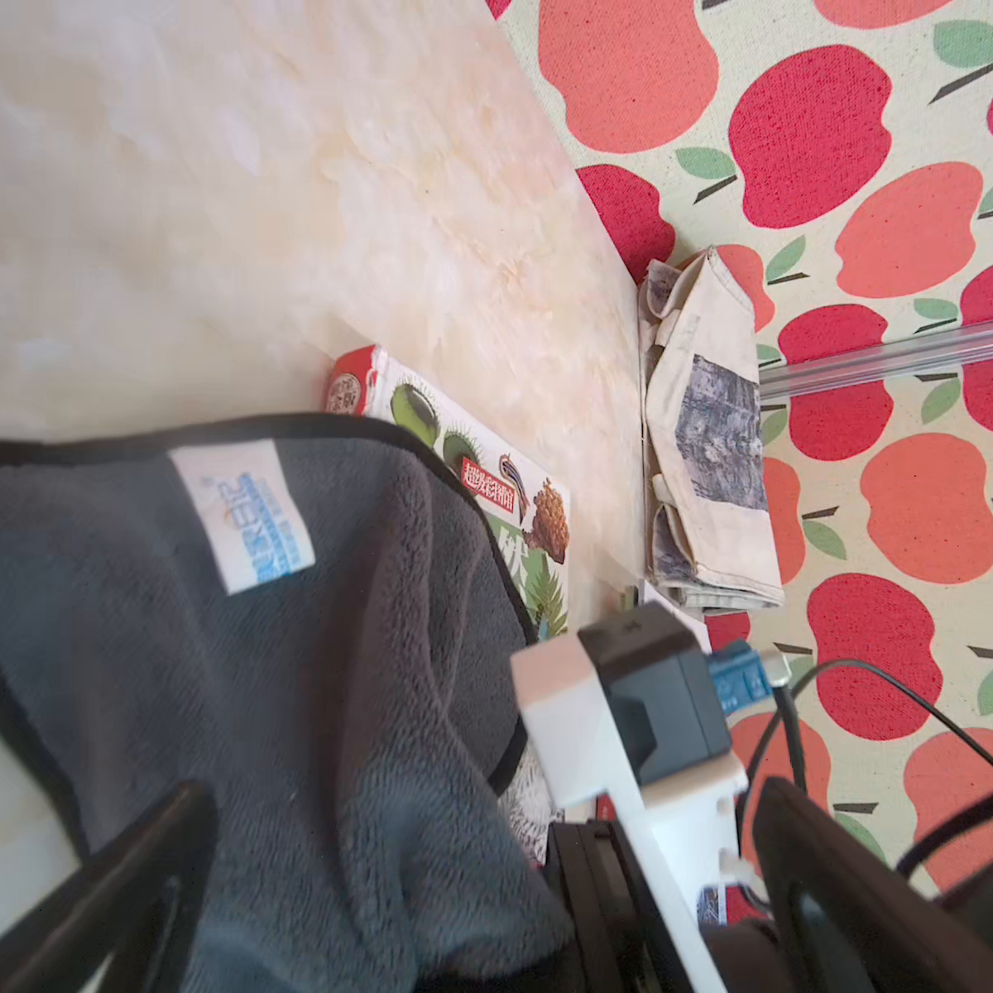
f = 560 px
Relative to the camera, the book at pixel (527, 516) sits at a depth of twelve inches.
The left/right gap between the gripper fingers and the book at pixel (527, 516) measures one inch right.
